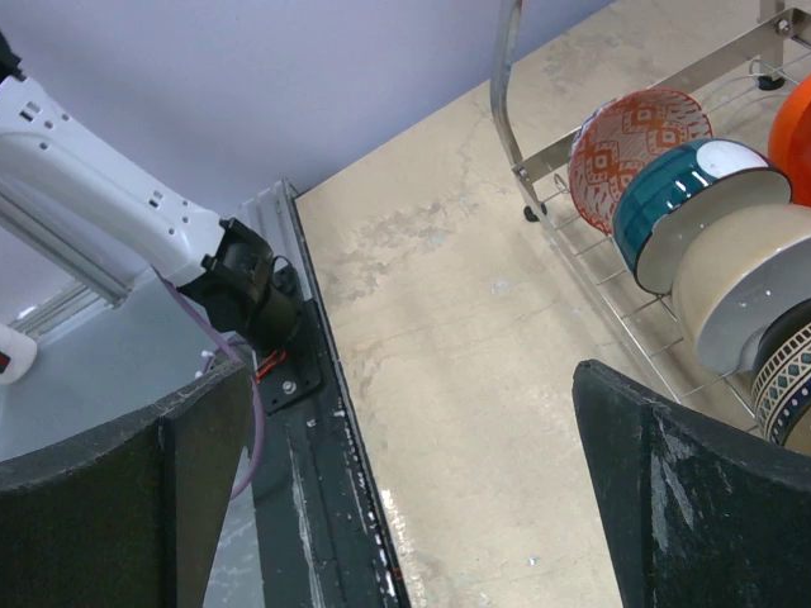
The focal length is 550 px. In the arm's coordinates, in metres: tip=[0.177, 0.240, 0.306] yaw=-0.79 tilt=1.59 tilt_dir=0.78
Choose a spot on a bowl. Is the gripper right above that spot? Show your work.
Bowl: pixel (711, 177)
Where the gripper would land: (609, 598)
Offset right in the image ~ 0.127 m
Offset up in the image ~ 0.189 m
Image right, in the arm's axes = (cos(yaw), sin(yaw)) = (cos(-0.79), sin(-0.79)) = (0.704, -0.710)
Image up, in the arm's axes = (-sin(yaw), cos(yaw)) = (0.710, 0.704)
Move = offset right * image right + offset up * image up = 0.127 * (0.704, -0.710) + 0.189 * (0.710, 0.704) = (0.224, 0.043) m
New position = tip + move = (0.177, 0.240) + (0.224, 0.043) = (0.401, 0.283) m
Distance to move = sqrt(0.224**2 + 0.043**2) = 0.228 m
Lined up (within 0.02 m)? 0.228 >= 0.02, so no
